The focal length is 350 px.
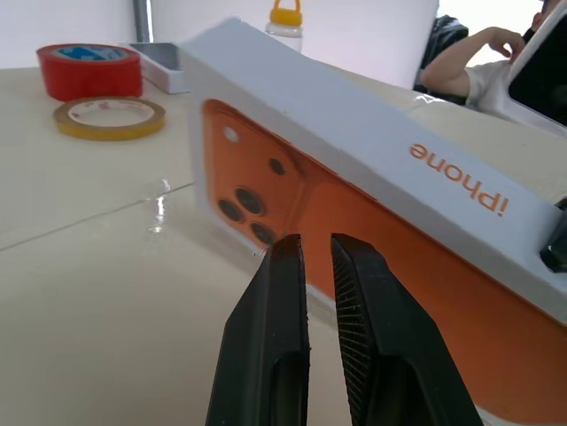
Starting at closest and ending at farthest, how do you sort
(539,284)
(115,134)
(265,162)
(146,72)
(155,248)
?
1. (539,284)
2. (265,162)
3. (155,248)
4. (115,134)
5. (146,72)

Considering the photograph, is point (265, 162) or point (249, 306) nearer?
point (249, 306)

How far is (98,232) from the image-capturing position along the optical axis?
22.3 cm

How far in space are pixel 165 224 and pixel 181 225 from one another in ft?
0.036

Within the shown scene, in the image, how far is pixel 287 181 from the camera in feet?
0.419

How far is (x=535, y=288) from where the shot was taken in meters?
0.088

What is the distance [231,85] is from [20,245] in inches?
6.98

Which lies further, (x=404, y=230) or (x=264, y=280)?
(x=404, y=230)

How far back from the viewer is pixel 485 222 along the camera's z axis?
0.091 m

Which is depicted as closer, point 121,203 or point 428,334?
point 428,334

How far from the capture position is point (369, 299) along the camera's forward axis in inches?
2.68

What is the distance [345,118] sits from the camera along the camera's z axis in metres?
0.103

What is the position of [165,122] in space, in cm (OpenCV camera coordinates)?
(-13.0, -10.4, 38.8)

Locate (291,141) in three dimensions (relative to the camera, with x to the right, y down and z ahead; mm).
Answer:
(3, -23, 109)

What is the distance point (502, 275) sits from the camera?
0.092m

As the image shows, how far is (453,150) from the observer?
100 mm

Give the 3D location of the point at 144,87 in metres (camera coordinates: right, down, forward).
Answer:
(-0.189, -0.175, 0.476)

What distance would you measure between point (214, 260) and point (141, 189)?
0.327 ft

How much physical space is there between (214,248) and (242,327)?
16.4cm

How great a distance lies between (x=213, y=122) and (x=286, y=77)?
3.7 centimetres

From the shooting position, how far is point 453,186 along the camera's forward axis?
95mm

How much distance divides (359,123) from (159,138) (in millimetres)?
293

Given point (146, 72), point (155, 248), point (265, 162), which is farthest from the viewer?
point (146, 72)
